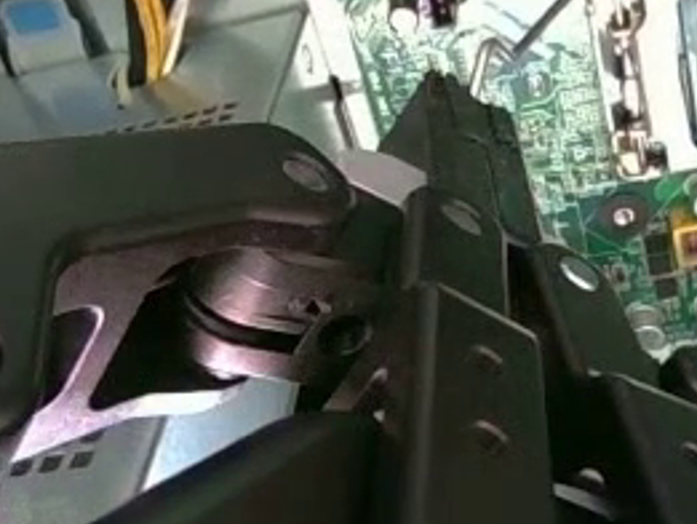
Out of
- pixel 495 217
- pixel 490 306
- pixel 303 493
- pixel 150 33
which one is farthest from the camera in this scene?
pixel 150 33

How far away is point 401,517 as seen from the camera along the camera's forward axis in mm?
74

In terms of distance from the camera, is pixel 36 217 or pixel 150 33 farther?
pixel 150 33

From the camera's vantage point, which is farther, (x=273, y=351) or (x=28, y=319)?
(x=273, y=351)

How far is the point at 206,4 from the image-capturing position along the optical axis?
0.770ft

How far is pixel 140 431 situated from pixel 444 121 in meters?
0.061

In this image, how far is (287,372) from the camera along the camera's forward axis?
115 mm

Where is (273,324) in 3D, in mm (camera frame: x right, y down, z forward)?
(-8, 7, 117)

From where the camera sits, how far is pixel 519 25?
22.0 centimetres

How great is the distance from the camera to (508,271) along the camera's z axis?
0.127m

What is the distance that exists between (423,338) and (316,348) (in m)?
0.023

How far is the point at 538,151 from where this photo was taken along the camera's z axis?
0.237 meters

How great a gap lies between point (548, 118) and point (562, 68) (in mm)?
13

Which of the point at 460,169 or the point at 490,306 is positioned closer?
the point at 490,306

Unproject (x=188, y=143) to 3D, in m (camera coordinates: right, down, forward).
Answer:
(-0.016, -0.012, 0.108)

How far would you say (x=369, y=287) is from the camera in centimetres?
11.5

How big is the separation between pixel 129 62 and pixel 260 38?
0.092 feet

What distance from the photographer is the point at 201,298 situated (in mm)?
115

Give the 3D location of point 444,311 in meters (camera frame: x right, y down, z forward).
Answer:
(0.009, 0.005, 0.098)

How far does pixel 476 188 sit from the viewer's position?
13.6cm

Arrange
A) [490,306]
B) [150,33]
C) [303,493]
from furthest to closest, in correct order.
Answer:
[150,33] > [490,306] > [303,493]
